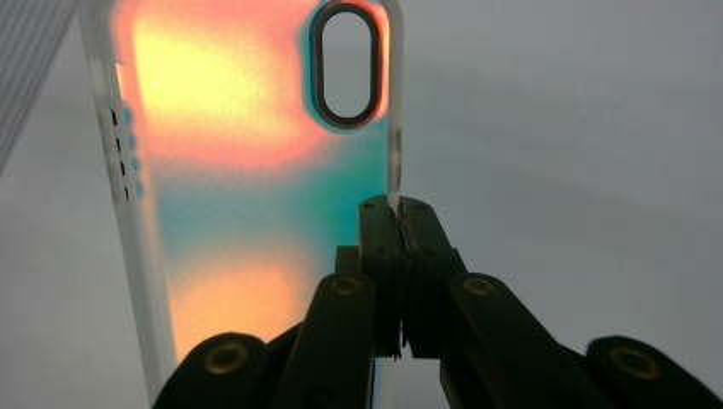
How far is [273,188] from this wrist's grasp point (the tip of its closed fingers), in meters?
0.043

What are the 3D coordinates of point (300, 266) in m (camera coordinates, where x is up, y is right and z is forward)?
(-0.024, -0.022, 0.139)

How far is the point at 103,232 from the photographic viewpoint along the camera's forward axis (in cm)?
25.4

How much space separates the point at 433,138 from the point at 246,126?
0.134 m

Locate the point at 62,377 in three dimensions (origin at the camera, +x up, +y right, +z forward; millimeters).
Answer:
(-116, -198, 245)

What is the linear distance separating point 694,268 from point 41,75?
446 millimetres

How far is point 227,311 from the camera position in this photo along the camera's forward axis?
142 mm

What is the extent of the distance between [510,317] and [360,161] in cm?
7.8

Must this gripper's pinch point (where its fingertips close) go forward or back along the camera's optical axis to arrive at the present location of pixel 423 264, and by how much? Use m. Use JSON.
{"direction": "back", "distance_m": 0.037}

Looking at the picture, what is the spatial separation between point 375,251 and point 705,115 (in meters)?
0.224

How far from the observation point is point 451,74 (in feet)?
0.739

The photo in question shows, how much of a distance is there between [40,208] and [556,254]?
0.346 m

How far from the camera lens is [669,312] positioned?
0.620 ft

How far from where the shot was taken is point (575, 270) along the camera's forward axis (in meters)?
0.199

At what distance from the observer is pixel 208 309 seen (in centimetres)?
14.0

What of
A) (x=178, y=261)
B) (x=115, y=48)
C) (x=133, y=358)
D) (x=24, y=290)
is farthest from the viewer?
(x=24, y=290)

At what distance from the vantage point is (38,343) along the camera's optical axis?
251 mm

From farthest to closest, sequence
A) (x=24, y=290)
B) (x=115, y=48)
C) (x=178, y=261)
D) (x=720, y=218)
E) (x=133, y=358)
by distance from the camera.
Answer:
(x=24, y=290)
(x=133, y=358)
(x=720, y=218)
(x=178, y=261)
(x=115, y=48)

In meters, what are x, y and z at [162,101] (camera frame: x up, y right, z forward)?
(0.029, -0.057, 0.106)

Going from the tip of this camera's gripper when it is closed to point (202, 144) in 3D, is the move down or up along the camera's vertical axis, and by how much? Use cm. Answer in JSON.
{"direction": "up", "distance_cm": 2.5}

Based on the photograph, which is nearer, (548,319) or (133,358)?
(548,319)

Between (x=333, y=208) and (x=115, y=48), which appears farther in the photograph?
(x=333, y=208)

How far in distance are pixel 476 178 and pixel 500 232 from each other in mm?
34

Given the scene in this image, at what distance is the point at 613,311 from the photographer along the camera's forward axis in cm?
19.3

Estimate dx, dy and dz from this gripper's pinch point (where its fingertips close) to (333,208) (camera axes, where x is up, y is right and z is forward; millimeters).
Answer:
(5, -19, 19)

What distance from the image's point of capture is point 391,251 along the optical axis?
79 millimetres

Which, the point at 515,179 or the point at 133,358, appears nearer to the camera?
the point at 515,179
